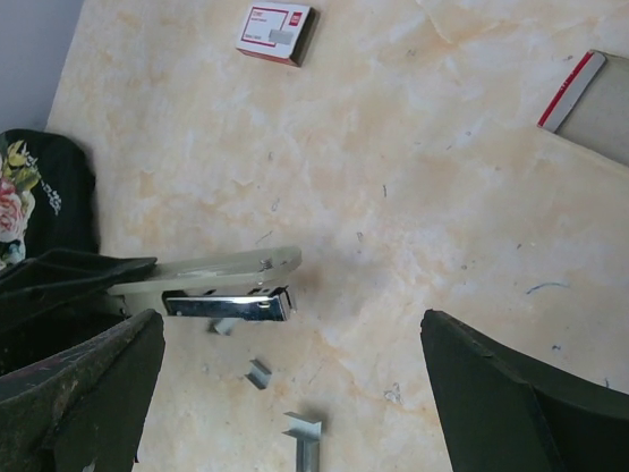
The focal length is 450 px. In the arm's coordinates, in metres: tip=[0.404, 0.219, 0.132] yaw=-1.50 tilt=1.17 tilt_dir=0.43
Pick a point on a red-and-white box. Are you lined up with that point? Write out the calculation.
Red-and-white box: pixel (278, 30)
Going straight down, the gripper lands at: (435, 324)
Error right in the image ~ -0.102 m
Error up in the image ~ 0.212 m
Image right, in the arm's axes = (cos(yaw), sin(yaw)) = (cos(-1.50), sin(-1.50)) = (0.071, -0.997)
Image up, in the arm's axes = (-sin(yaw), cos(yaw)) = (0.997, 0.071)
Move = error right * image right + error up * image up = -0.102 * (0.071, -0.997) + 0.212 * (0.997, 0.071) = (0.204, 0.117) m
New position = tip + move = (0.404, 0.219) + (0.204, 0.117) = (0.608, 0.336) m
Distance to move = sqrt(0.204**2 + 0.117**2) = 0.235 m
Lined up (within 0.02 m)? 0.235 >= 0.02, so no
